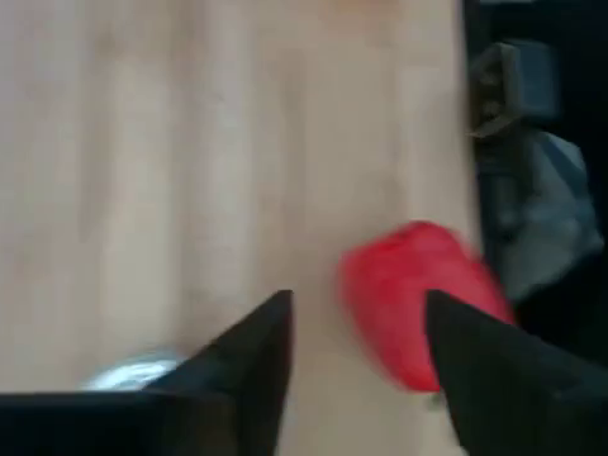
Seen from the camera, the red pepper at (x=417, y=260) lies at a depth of 21.6 centimetres.
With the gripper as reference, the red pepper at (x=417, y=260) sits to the right.
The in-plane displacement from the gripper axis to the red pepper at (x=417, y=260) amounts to 4.0 centimetres right and 3.2 centimetres down.
